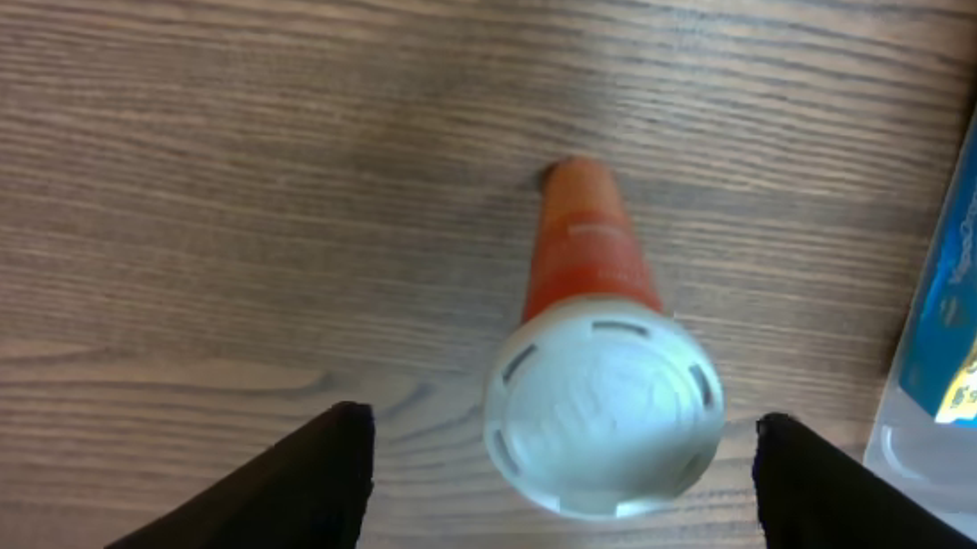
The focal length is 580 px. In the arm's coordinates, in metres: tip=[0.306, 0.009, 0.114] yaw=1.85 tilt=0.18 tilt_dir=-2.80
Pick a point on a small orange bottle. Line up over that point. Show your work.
Small orange bottle: pixel (594, 335)
Going straight down, the gripper lands at: (557, 434)
Offset right in the image ~ 0.004 m
Offset up in the image ~ 0.023 m
Image right, in the arm's axes = (cos(yaw), sin(yaw)) = (cos(1.85), sin(1.85)) = (-0.276, 0.961)
Image up, in the arm's axes = (-sin(yaw), cos(yaw)) = (-0.961, -0.276)
Move = offset right * image right + offset up * image up = 0.004 * (-0.276, 0.961) + 0.023 * (-0.961, -0.276) = (-0.023, -0.003) m
New position = tip + move = (0.306, 0.009) + (-0.023, -0.003) = (0.283, 0.006) m
Length of the move = sqrt((-0.023)**2 + (-0.003)**2) = 0.023 m
Lined up to begin with (within 0.02 m)? 0.023 >= 0.02, so no
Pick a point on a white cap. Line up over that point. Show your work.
White cap: pixel (599, 407)
Going straight down, the gripper lands at: (557, 434)
Offset right in the image ~ 0.006 m
Offset up in the image ~ 0.013 m
Image right, in the arm's axes = (cos(yaw), sin(yaw)) = (cos(1.85), sin(1.85)) = (-0.276, 0.961)
Image up, in the arm's axes = (-sin(yaw), cos(yaw)) = (-0.961, -0.276)
Move = offset right * image right + offset up * image up = 0.006 * (-0.276, 0.961) + 0.013 * (-0.961, -0.276) = (-0.014, 0.002) m
New position = tip + move = (0.306, 0.009) + (-0.014, 0.002) = (0.292, 0.011) m
Length of the move = sqrt((-0.014)**2 + 0.002**2) = 0.014 m
Lined up to begin with (within 0.02 m)? 0.014 < 0.02, so yes
